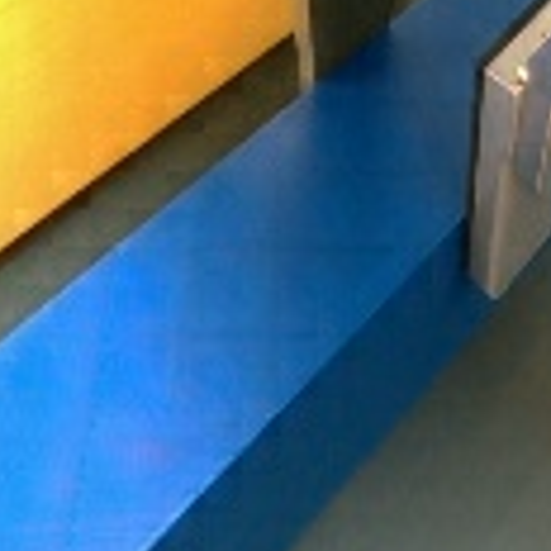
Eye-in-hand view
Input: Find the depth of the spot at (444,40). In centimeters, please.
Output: 15.0 centimeters
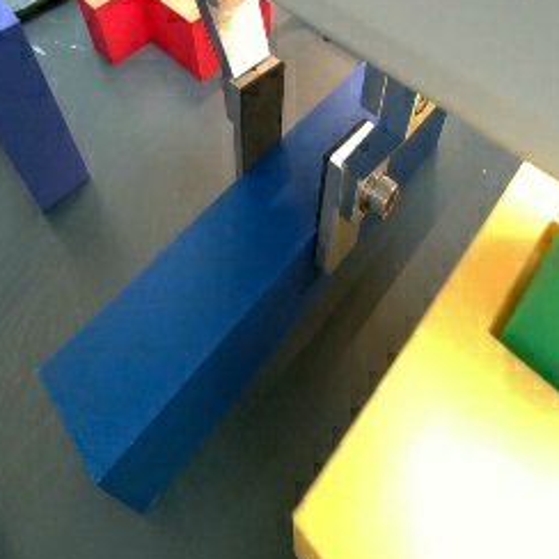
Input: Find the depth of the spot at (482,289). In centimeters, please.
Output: 9.7 centimeters
